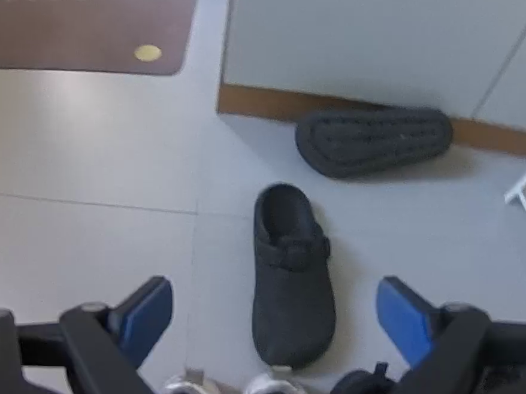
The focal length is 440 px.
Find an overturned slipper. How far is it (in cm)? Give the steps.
Position in the image: (374, 142)
Edge pixels: (371, 105), (378, 175)
Apparent span = √((378 − 371)² + (175 − 105)²) = 70 px
True span ≈ 12.4 cm
Distance = focal length × true span / apparent span = 440 × 12.4 / 70 = 77.9 cm
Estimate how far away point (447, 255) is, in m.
0.732
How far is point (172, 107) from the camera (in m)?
0.823
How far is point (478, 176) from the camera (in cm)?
86.4
